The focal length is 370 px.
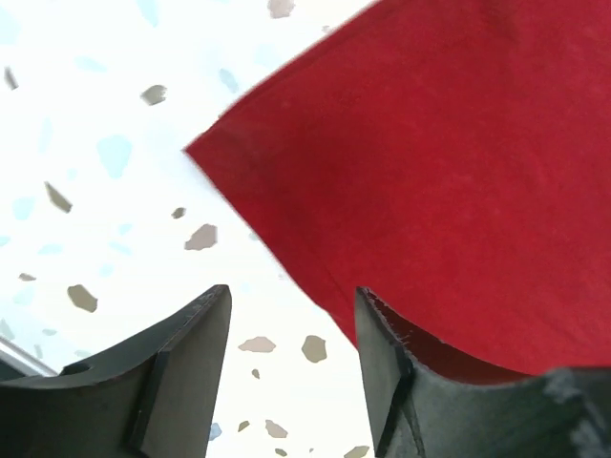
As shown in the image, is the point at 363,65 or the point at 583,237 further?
the point at 583,237

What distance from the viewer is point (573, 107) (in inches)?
6.79

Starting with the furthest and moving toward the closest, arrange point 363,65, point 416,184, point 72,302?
point 72,302 > point 416,184 > point 363,65

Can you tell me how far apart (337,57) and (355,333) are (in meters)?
0.148

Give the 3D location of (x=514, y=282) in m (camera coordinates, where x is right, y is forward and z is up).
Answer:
(0.114, 0.209, -0.029)

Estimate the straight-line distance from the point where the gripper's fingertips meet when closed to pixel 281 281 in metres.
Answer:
0.059

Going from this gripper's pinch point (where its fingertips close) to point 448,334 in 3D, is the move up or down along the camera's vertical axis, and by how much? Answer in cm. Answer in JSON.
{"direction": "down", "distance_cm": 3.7}

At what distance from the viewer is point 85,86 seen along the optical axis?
16.6 cm

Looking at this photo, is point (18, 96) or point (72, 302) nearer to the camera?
point (18, 96)

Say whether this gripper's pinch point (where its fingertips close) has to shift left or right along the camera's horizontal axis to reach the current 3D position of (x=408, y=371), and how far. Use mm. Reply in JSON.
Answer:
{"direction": "right", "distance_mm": 27}

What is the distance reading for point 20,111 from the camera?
0.554ft

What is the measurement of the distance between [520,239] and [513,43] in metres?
0.098

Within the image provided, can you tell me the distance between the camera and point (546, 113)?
0.569 feet

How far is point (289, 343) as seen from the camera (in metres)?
0.223

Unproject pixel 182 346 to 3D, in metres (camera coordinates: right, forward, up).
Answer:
(-0.031, 0.090, -0.028)

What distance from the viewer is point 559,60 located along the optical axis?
165 mm

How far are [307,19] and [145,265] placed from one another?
0.147 metres

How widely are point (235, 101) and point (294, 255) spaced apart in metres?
0.082

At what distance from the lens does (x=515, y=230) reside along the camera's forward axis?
196mm

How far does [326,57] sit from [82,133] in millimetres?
119

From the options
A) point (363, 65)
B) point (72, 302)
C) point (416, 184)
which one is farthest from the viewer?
point (72, 302)

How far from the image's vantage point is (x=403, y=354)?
0.081 meters

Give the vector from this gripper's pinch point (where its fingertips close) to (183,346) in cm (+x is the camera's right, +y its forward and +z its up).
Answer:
(-2.3, -5.7, -0.4)

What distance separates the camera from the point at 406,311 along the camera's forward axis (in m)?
0.214

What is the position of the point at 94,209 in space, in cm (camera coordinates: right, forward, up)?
(-11.1, 18.8, 1.2)

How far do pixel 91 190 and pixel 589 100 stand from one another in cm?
24.3
